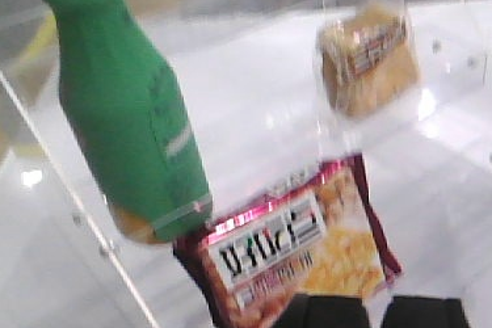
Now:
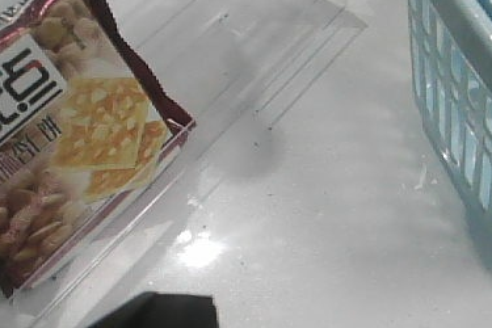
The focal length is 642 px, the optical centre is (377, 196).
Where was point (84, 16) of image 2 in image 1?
[350, 185]
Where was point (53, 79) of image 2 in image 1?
[318, 225]
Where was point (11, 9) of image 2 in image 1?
[302, 173]
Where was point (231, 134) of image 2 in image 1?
[429, 288]
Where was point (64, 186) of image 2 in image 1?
hidden
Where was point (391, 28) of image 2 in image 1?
out of view
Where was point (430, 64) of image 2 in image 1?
out of view
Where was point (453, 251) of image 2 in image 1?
out of view
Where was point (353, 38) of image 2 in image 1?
out of view
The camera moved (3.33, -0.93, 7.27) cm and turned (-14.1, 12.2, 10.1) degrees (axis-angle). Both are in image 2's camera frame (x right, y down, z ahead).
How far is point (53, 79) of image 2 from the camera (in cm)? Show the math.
In image 1: (318, 225)
Lens distortion: small
Corrected for the turn = (318, 225) rotated by (14.1, -12.2, -10.1) degrees = (165, 87)
Shift in x = 165 - 53 = 112 px
Pixels from centre = 165 - 377 = -212 px
Depth = (focal length * move right - pixels from centre * move ahead) / shift = (642 * 3.33 - (-212) * 7.27) / 112 = (2137.86 - (-1541.24)) / 112 = 3679.1 / 112 = 32.8 cm
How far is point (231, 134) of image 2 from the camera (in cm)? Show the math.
In image 1: (429, 288)
Lens distortion: small
Corrected for the turn = (429, 288) rotated by (14.1, -12.2, -10.1) degrees = (293, 131)
Shift in x = 293 - 231 = 62 px
Pixels from centre = 293 - 377 = -84 px
Depth = (focal length * move right - pixels from centre * move ahead) / shift = (642 * 3.33 - (-84) * 7.27) / 62 = (2137.86 - (-610.68)) / 62 = 2748.54 / 62 = 44.3 cm
